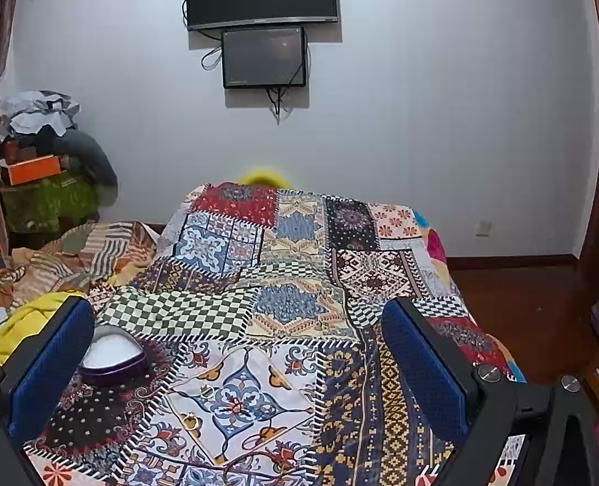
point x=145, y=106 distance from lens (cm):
156.1
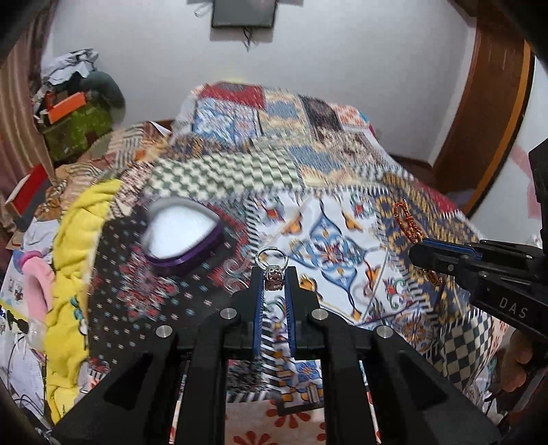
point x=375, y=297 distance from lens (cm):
21.7
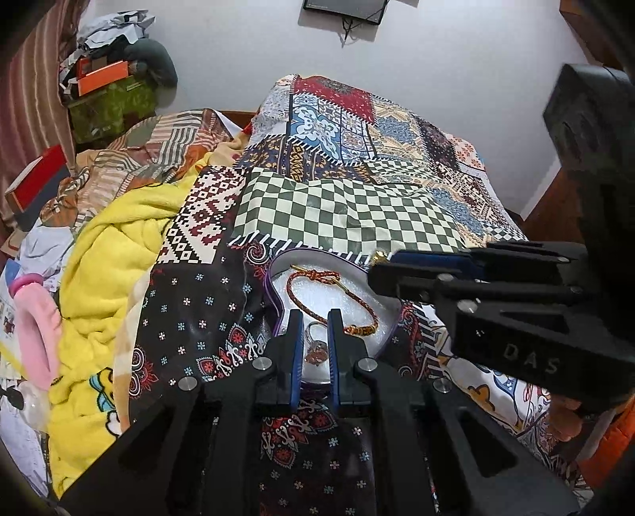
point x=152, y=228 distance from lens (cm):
25.1
